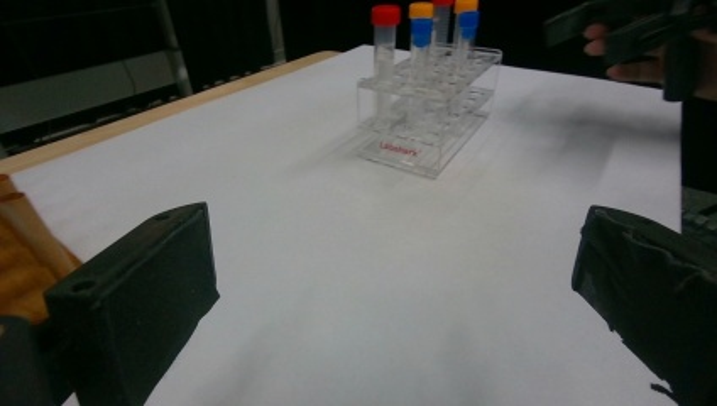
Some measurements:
Input: Can you tell how far the surface at column 305, row 335 is from the camera? A rough figure will do.
Output: about 20 centimetres
Input: Give me the direct distance from the surface at column 239, row 301 to the surface at column 43, row 38. A rough figure will do.
Output: about 198 centimetres
Input: Estimate depth: the surface at column 239, row 301. A rough figure will do.
Output: about 22 centimetres
Input: quick check: the surface at column 548, row 383 or the surface at column 416, row 195 closer to cam?
Output: the surface at column 548, row 383
Input: Find the depth of the surface at column 43, row 38. A rough figure will do.
Output: about 154 centimetres
Input: If I'm looking through this camera, how far away is the surface at column 146, row 274? A rough figure will do.
Output: about 6 centimetres
Input: need distance the surface at column 416, row 195 to the surface at column 305, row 335
A rough figure will do.
Output: about 15 centimetres
